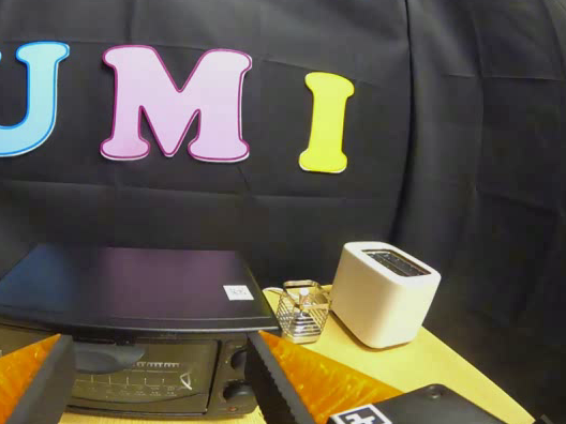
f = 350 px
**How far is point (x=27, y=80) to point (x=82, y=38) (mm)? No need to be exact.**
178 mm

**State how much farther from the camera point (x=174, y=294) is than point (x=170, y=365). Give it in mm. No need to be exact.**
54 mm

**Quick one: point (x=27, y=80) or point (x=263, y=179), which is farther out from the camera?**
Point (x=263, y=179)

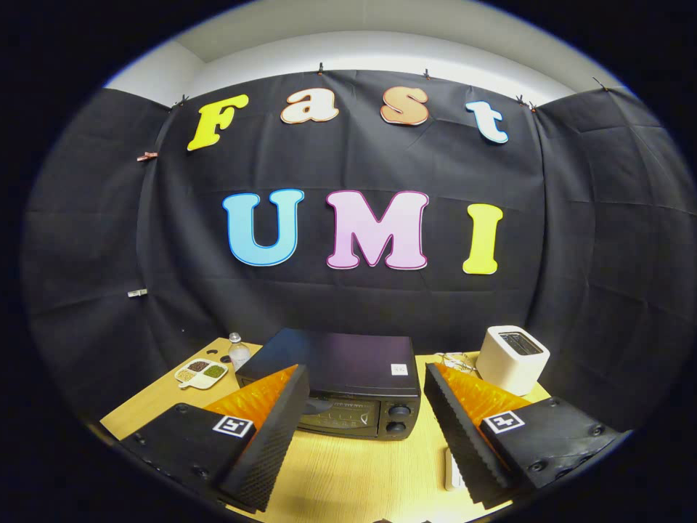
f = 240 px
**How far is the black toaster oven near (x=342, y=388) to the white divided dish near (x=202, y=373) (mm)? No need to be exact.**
498 mm

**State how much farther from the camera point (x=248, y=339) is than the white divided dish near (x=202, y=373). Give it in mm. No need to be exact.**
337 mm

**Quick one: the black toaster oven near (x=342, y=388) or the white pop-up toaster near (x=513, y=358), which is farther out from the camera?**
The white pop-up toaster

